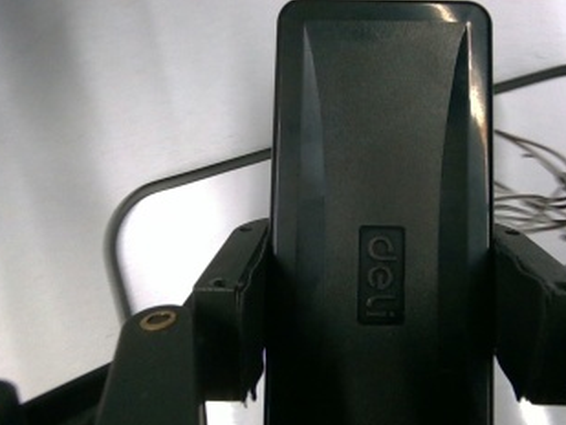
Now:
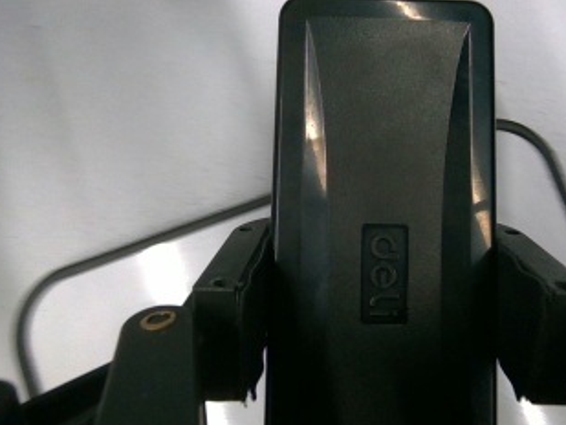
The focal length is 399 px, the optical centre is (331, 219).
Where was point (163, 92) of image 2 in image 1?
[253, 21]
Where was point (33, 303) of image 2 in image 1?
[121, 216]
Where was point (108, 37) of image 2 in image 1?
out of view
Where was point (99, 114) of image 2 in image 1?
[190, 39]
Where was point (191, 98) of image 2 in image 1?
hidden
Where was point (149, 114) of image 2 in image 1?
[238, 42]
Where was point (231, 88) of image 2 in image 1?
hidden
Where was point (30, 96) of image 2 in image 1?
[123, 18]
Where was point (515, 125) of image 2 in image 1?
out of view
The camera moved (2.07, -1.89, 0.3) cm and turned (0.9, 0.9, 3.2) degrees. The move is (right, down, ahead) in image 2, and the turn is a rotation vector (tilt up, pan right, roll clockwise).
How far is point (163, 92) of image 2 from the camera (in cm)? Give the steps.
Same point in image 1: (253, 21)
Lens distortion: small
With the camera's turn undone = (253, 21) rotated by (-0.9, -0.9, -3.2) degrees = (236, 33)
Shift in x = 236 - 163 = 73 px
Pixels from centre = 236 - 331 = -95 px
Depth = (focal length * move right - pixels from centre * move ahead) / shift = (399 * 2.07 - (-95) * 0.3) / 73 = (825.93 - (-28.5)) / 73 = 854.43 / 73 = 11.7 cm
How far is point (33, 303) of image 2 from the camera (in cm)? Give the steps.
Same point in image 1: (121, 216)
Lens distortion: small
With the camera's turn undone = (121, 216) rotated by (-0.9, -0.9, -3.2) degrees = (113, 234)
Shift in x = 113 - 33 = 80 px
Pixels from centre = 113 - 331 = -218 px
Depth = (focal length * move right - pixels from centre * move ahead) / shift = (399 * 2.07 - (-218) * 0.3) / 80 = (825.93 - (-65.4)) / 80 = 891.33 / 80 = 11.1 cm
